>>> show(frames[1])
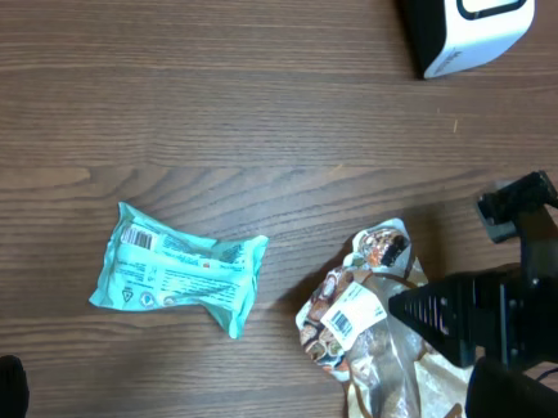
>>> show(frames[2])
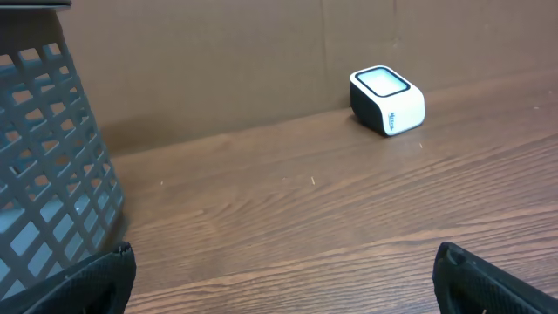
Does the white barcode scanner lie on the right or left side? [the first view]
right
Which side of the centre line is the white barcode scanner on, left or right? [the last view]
right
